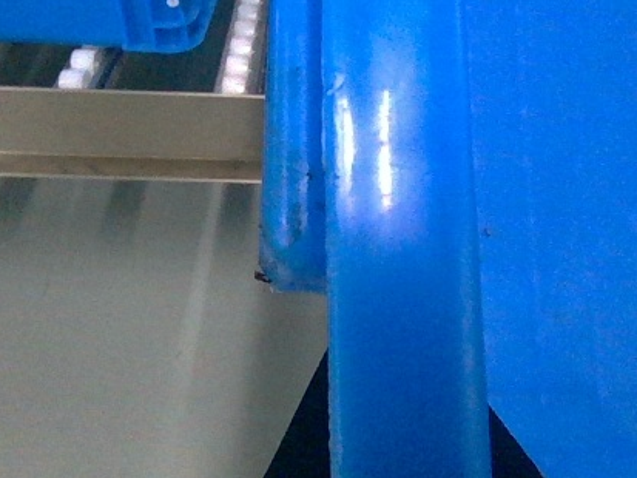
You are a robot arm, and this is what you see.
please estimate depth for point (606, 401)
21.2 cm
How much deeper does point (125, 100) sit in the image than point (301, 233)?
45.5 cm
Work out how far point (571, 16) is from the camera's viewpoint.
24.0 cm
